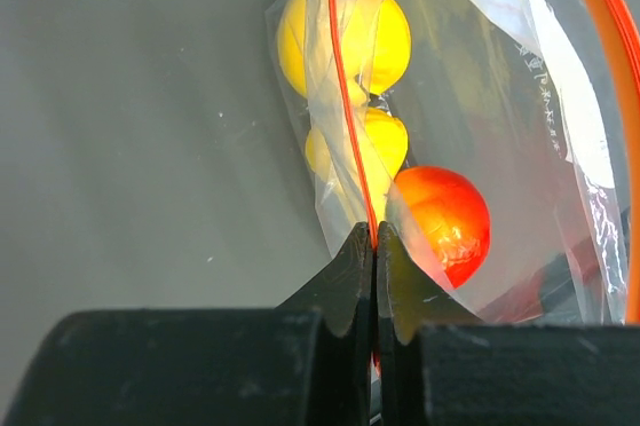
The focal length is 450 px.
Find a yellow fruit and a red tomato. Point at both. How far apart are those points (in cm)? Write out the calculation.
Yellow fruit: pixel (374, 37), depth ≈ 25.6 cm
Red tomato: pixel (447, 204), depth ≈ 27.1 cm
Offset in the image plane ≈ 10.6 cm
Depth offset = 27.1 - 25.6 = 1.5 cm
Total distance = √(offset in the image plane² + depth offset²) = √(10.6² + 1.5²) = 10.7 cm
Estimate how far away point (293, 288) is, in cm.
31.1
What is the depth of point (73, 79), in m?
0.253
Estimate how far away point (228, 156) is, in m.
0.289
